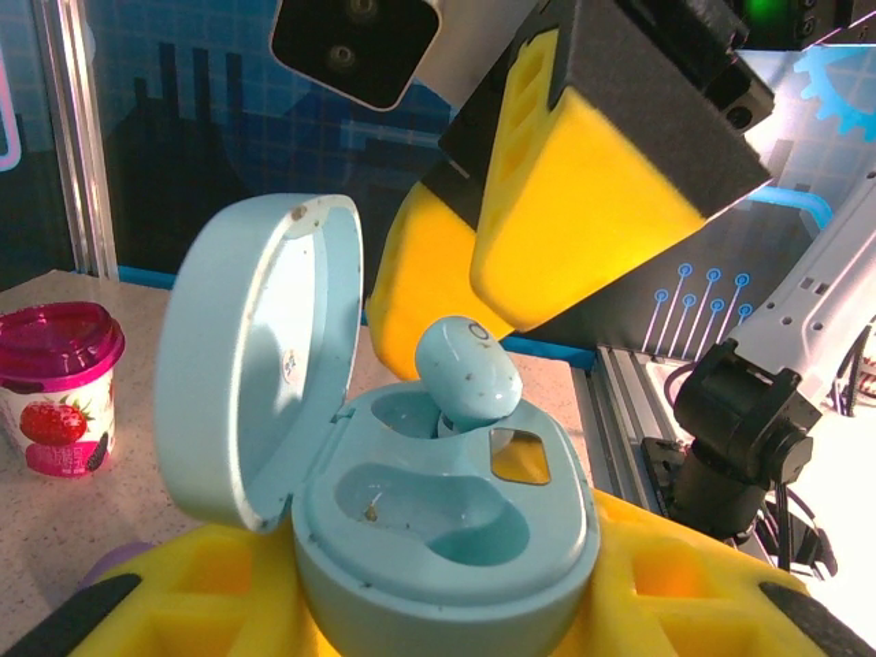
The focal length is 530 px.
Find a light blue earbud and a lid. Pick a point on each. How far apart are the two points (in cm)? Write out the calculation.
Light blue earbud: at (467, 370), depth ≈ 8.8 cm
Lid: at (251, 455), depth ≈ 7.4 cm
Gap in the image plane ≈ 3.3 cm
Depth gap = 8.8 - 7.4 = 1.4 cm
Distance = sqrt(gap in the image plane^2 + depth gap^2) = sqrt(3.3^2 + 1.4^2) = 3.6 cm
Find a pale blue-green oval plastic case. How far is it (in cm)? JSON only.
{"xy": [427, 555], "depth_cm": 5.8}
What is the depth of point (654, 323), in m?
0.71
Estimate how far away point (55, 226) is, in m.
0.71
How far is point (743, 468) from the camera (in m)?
0.37
